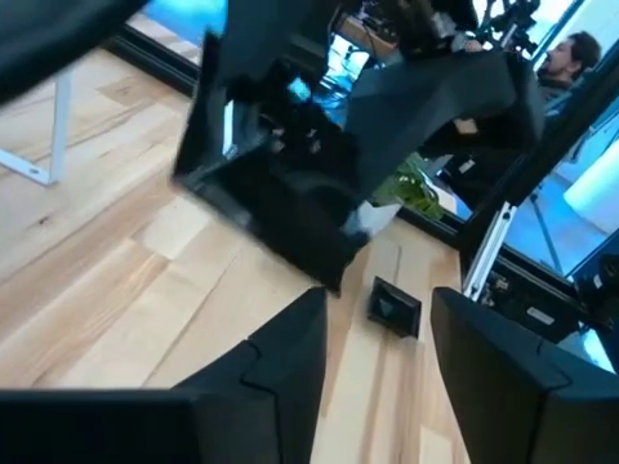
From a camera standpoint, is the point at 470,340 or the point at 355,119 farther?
the point at 355,119

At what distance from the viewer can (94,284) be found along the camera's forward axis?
0.338 meters

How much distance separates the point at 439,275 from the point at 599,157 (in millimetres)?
4191

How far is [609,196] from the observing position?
351.3 cm

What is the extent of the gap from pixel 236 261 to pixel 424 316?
22.8 cm

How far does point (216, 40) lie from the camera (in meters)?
0.108

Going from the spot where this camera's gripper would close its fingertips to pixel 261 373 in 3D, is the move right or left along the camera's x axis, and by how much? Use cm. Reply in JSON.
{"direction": "left", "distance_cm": 2.7}

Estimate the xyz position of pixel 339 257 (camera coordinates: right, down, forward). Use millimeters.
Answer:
(9, 7, 119)

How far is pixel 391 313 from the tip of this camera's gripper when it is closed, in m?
0.352

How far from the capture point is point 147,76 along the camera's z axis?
24.51 inches

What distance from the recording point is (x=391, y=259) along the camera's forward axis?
0.542 meters

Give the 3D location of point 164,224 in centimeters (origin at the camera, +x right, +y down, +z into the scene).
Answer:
(-13.9, -0.7, 41.6)

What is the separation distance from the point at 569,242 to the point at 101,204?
149.47 inches

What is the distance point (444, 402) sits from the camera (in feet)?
1.296

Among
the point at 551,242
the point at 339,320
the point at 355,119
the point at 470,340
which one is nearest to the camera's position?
the point at 470,340

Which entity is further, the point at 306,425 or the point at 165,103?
the point at 165,103

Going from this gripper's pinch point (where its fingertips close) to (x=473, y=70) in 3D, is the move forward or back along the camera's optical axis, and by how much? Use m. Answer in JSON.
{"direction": "forward", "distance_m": 0.034}

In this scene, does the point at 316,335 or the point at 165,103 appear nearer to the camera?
the point at 316,335

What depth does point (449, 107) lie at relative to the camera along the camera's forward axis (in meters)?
0.146

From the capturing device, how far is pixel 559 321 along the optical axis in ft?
2.117

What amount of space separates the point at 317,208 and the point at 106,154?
16.06 inches

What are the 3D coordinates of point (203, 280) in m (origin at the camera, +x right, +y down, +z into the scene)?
(-0.095, 0.044, 0.385)

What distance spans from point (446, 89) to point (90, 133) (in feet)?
1.441

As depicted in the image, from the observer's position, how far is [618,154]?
3563 mm

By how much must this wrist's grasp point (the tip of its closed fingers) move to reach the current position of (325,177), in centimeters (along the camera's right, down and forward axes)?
(-1.4, -3.7, 1.9)

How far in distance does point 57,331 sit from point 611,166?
175.88 inches

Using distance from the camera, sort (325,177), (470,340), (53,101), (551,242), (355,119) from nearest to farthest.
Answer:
(470,340) < (325,177) < (355,119) < (53,101) < (551,242)
